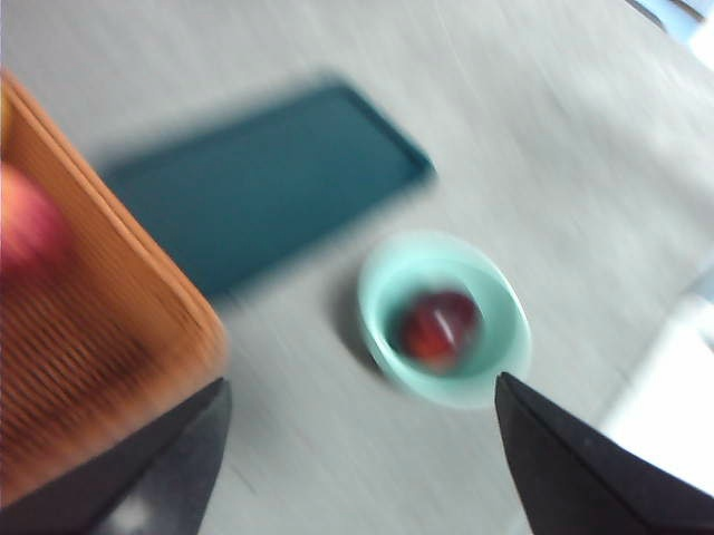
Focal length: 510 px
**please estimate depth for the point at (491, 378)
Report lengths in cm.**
35.7 centimetres.

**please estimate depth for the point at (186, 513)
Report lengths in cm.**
9.9 centimetres.

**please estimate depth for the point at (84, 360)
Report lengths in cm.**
31.6 centimetres.

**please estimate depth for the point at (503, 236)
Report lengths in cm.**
48.6 centimetres.

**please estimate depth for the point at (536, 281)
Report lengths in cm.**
46.7 centimetres.

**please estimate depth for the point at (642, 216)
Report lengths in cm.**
55.7 centimetres.

